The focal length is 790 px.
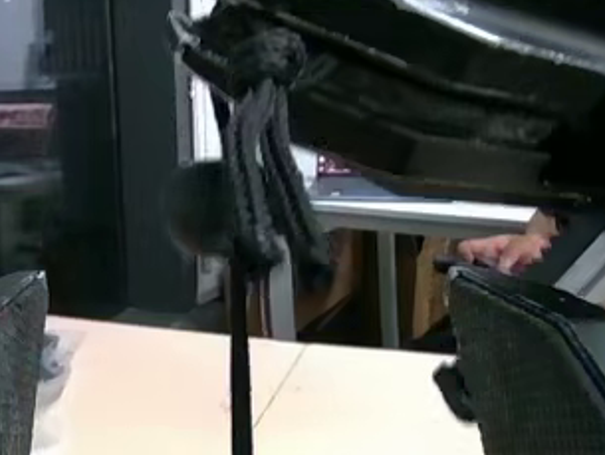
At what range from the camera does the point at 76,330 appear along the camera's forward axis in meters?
0.75

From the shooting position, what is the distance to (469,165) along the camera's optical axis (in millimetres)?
108

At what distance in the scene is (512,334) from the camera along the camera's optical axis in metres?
0.09

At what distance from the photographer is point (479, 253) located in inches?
33.24

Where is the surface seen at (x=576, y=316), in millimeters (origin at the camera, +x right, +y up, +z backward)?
(27, -9, -85)

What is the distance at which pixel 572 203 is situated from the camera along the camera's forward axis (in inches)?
4.89

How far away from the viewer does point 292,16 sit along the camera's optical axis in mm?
87

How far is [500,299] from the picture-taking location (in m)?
0.10

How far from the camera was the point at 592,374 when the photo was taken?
0.248 feet

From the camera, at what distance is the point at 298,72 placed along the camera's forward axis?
0.09 meters
